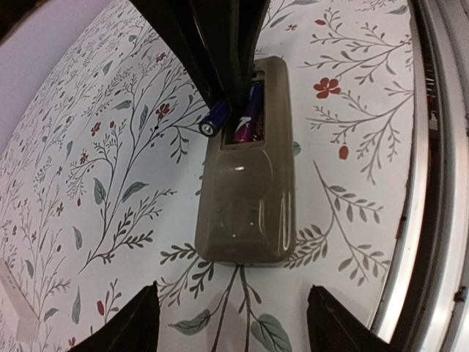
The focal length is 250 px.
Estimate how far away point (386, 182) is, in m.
0.112
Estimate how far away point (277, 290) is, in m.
0.112
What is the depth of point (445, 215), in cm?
9.3
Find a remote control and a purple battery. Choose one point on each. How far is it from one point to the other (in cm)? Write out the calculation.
Remote control: at (249, 176), depth ≈ 11.7 cm
Purple battery: at (249, 121), depth ≈ 13.3 cm
Gap in the image plane ≈ 3.0 cm
Depth gap = 13.3 - 11.7 = 1.6 cm
Distance = √(gap in the image plane² + depth gap²) = √(3.0² + 1.6²) = 3.4 cm
